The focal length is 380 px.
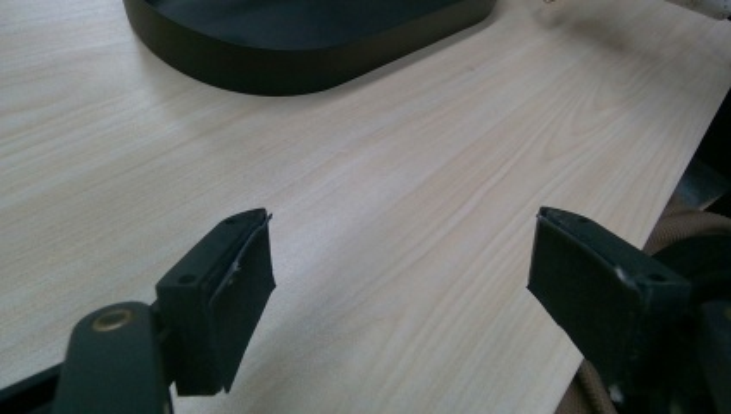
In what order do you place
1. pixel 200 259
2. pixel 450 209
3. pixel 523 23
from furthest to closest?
pixel 523 23 → pixel 450 209 → pixel 200 259

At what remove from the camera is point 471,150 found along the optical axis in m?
0.215

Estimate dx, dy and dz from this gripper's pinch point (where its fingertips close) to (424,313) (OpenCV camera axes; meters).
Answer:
(0.015, 0.037, 0.044)

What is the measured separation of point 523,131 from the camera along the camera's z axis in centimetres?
23.6

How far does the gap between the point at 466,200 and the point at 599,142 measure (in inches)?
4.91

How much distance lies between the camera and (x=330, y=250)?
0.530ft

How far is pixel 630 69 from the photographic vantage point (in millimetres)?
314

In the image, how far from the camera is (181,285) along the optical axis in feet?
0.212

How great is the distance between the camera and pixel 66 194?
0.147m

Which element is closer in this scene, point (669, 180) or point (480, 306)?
point (480, 306)

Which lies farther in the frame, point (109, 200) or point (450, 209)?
point (450, 209)

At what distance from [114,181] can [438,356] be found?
0.151 metres

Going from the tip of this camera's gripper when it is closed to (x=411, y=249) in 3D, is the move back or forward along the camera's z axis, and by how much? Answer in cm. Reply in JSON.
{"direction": "forward", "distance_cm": 5.9}

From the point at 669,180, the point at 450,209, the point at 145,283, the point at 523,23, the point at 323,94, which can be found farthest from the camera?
the point at 523,23

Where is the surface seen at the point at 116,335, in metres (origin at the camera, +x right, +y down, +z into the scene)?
(-0.040, 0.020, 0.059)

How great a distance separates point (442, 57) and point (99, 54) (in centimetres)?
20.0

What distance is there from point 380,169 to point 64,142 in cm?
14.0

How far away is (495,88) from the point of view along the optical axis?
0.827 ft

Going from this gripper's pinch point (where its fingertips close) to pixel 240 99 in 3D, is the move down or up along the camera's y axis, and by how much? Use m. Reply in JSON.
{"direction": "up", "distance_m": 0.063}

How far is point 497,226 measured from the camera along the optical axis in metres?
0.191

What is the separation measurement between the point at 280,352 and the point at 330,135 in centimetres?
10.9

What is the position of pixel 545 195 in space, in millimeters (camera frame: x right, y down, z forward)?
(102, -7, 211)

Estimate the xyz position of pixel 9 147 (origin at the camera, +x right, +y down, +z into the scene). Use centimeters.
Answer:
(-14.4, -2.4, 15.1)

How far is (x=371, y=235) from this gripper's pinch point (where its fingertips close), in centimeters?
5.8

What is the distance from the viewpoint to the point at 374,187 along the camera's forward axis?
185mm

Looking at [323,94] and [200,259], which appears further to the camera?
[323,94]

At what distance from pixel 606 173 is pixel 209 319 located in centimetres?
25.0
